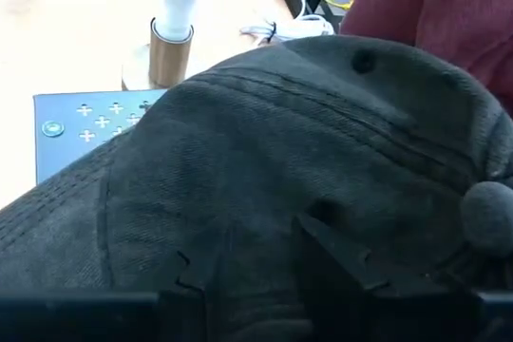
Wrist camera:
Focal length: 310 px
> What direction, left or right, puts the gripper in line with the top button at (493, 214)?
Right
